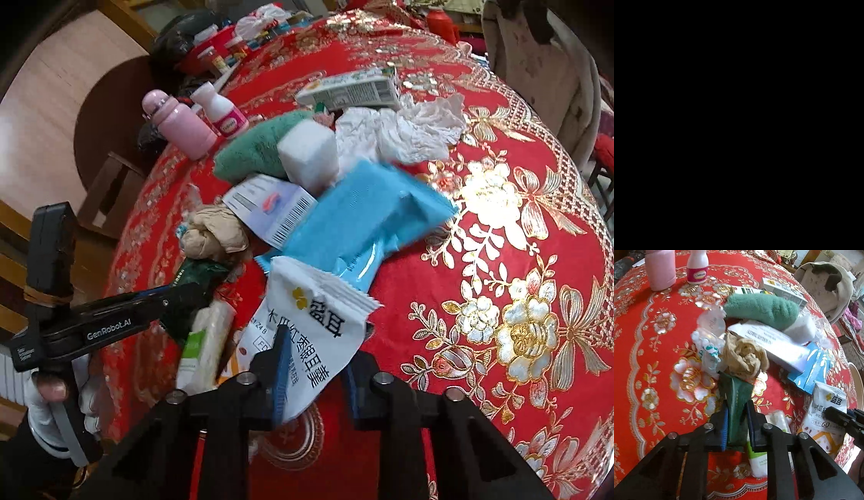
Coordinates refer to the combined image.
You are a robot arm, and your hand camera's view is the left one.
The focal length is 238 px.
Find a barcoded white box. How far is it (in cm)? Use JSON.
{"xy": [268, 203], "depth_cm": 17.8}
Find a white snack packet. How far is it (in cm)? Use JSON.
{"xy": [318, 307], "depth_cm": 9.7}
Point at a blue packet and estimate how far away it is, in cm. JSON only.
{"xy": [368, 215], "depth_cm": 13.6}
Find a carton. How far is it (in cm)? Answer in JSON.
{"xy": [353, 90], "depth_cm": 19.1}
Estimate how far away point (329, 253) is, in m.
0.14
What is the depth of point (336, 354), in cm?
8.9
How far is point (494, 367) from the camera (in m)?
0.09
